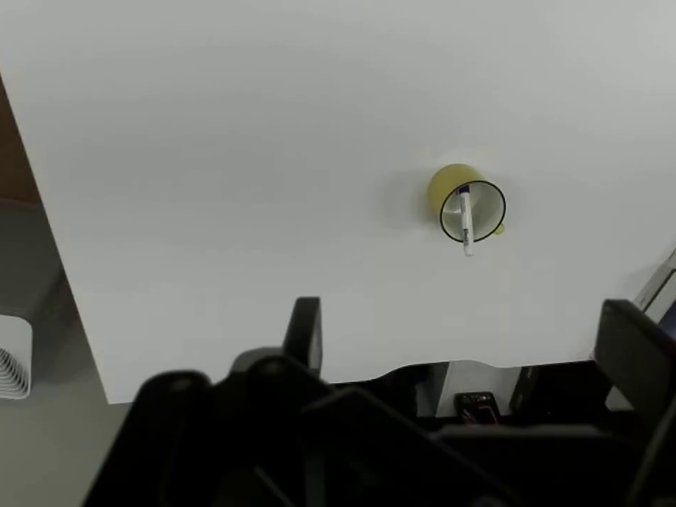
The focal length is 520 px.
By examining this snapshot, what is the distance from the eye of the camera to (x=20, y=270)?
47.36 inches

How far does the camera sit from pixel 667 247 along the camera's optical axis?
89.4 centimetres

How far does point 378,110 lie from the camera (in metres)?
0.72

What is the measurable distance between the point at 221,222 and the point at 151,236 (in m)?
0.10

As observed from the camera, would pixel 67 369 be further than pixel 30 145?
Yes

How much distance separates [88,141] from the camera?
70.6cm

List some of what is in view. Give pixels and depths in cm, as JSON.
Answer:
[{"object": "thin white marker", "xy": [466, 221], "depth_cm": 73.4}]

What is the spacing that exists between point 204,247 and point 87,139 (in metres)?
0.21

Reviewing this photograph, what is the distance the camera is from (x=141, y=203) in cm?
75.7

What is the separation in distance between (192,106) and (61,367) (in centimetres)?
76.4

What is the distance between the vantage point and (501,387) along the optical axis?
3.644ft

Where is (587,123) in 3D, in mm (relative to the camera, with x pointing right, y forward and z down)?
(376, 761, -196)

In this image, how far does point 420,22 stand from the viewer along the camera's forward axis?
0.67 meters

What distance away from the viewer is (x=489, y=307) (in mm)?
919

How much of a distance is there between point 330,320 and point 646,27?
0.65m

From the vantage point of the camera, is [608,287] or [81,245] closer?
[81,245]

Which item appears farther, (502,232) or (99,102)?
(502,232)

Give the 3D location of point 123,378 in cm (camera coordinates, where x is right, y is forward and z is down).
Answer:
(-36.9, 91.2, 21.6)
